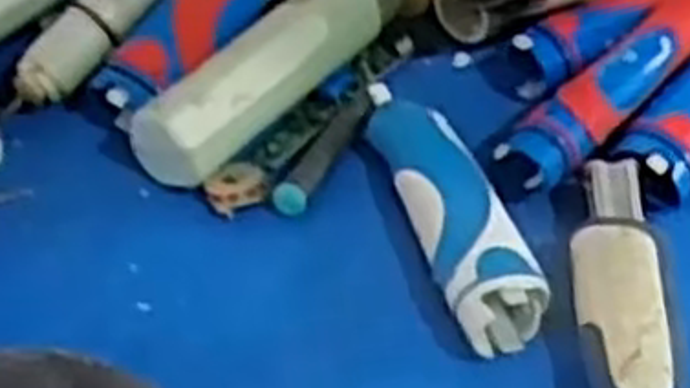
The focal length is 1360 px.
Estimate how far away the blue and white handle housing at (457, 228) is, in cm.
51.4
